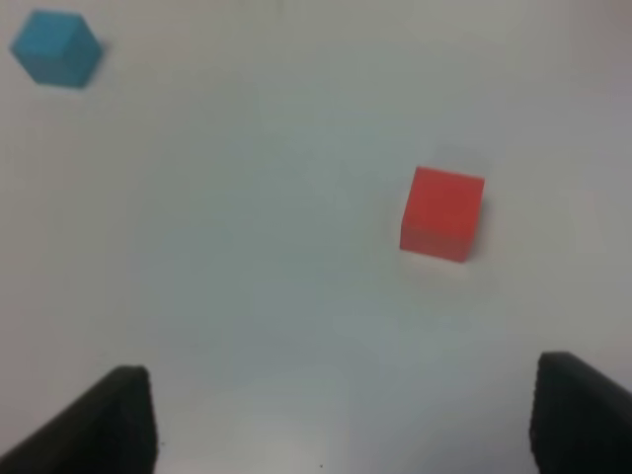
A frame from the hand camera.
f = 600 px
Question: Tell me whether the hand should shift up or down, as the wrist camera sees it, to point at the cyan cube @ (55, 46).
Answer: Up

Question: With respect to the gripper, is the cyan cube @ (55, 46) located on the left or on the right?
Answer: Left

Question: Still short of the red cube @ (439, 222) after the jaws advance 11 centimetres straight ahead? (yes/no)
Answer: Yes

Question: What forward distance along the tool axis separates the fingertips from the cyan cube @ (55, 46)? No need to be exact. Say it as you would aloud.
Answer: Thirty-two centimetres

Question: gripper axis vs the red cube @ (439, 222): inside 3 centimetres? (yes/no)
Answer: No

